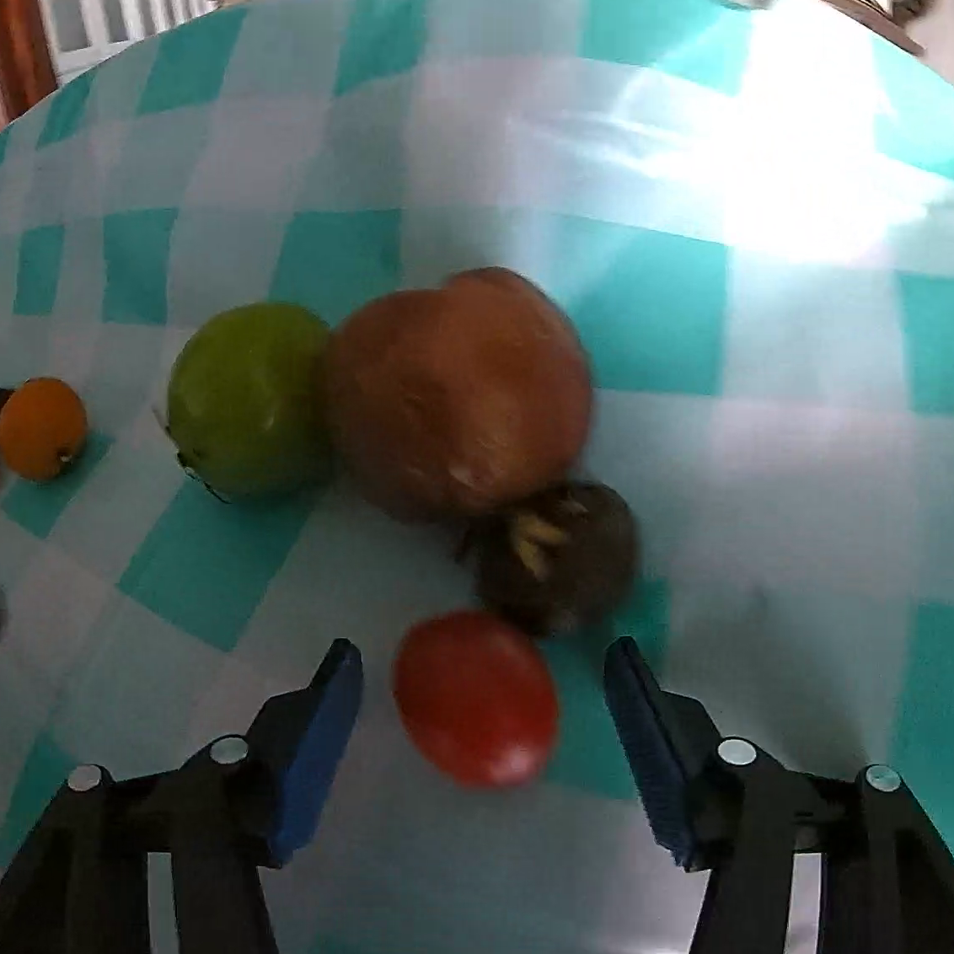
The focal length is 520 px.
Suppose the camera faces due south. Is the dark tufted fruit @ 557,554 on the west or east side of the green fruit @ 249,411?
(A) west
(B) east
A

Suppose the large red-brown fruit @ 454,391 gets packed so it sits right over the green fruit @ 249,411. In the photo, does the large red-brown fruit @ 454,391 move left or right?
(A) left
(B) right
A

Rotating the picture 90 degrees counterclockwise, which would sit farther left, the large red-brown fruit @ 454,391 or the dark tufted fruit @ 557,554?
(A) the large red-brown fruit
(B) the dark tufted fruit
A

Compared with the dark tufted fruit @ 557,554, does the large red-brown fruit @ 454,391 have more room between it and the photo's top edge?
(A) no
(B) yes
A

